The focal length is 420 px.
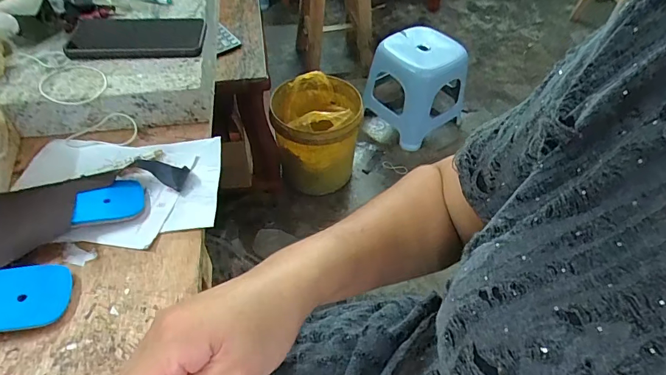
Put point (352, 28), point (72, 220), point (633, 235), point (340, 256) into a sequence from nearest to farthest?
1. point (633, 235)
2. point (340, 256)
3. point (72, 220)
4. point (352, 28)

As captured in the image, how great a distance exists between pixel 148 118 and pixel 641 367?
509 millimetres

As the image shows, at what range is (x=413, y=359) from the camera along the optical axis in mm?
356

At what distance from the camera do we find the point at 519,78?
182.4 cm

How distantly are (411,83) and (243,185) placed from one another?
24.96 inches

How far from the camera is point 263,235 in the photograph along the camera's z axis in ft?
4.066

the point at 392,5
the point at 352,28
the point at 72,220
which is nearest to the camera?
the point at 72,220

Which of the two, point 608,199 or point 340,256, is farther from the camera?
point 340,256

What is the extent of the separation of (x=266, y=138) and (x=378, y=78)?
0.502 meters

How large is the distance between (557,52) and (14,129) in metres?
2.134

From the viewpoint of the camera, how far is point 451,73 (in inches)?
55.57

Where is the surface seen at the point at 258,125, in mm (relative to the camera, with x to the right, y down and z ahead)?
(-210, -175, 1169)

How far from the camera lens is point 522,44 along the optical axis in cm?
205.3

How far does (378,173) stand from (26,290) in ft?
3.789

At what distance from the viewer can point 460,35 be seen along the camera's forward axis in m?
2.008

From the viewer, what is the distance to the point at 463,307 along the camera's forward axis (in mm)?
228

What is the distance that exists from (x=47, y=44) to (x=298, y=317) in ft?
1.723

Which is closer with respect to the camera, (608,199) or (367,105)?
(608,199)

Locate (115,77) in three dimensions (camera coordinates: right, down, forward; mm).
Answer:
(-257, -130, 491)

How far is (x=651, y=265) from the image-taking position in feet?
0.559

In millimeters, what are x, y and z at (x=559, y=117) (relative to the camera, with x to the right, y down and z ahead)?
(122, -38, 224)

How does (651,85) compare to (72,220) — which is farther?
(72,220)

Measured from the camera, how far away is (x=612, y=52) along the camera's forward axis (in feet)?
0.683
